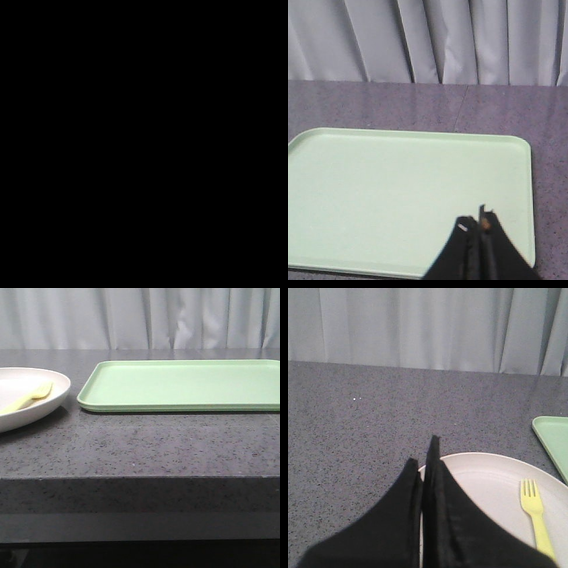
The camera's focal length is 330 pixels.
Query: How far is the light-green tray near (x=392, y=192) displaced sideways from the gripper fingers in mm? No need to be exact.
Result: 107 to the left
Query: How far does the TCP still need to travel forward to reach the level of the light-green tray near (x=392, y=192) in mm? No need to be exact.
Result: 287
